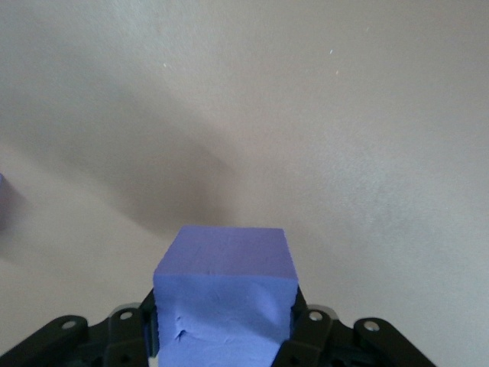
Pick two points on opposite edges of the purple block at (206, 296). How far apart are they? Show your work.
Actual size ≈ 5.7 cm
Opposite edges: (155, 296), (295, 296)
Size in the image = 295 - 155 = 140 px
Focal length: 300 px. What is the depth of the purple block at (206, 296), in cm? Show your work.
Distance from the camera = focal length × actual size / size in the image = 300 × 5.7 / 140 = 12.2 cm
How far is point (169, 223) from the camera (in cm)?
24.5
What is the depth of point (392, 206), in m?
0.244
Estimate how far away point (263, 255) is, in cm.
13.4
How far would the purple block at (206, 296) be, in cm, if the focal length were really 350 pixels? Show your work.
Distance from the camera = focal length × actual size / size in the image = 350 × 5.7 / 140 = 14.2 cm
